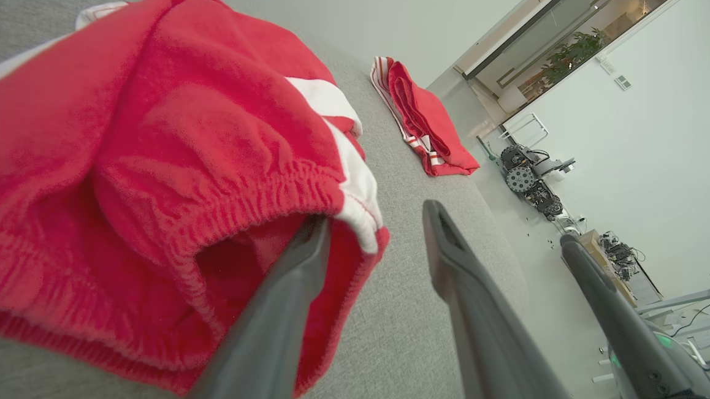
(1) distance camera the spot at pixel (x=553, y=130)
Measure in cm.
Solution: Looks like 317 cm.
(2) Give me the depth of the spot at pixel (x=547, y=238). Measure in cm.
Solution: 243 cm or so.
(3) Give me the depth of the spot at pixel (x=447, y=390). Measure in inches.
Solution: That's 9 in.
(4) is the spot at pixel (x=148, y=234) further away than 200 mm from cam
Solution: no
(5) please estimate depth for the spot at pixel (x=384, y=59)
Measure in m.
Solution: It's about 0.43 m away.
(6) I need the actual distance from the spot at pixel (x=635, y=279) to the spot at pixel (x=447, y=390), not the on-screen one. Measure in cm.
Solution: Roughly 341 cm.
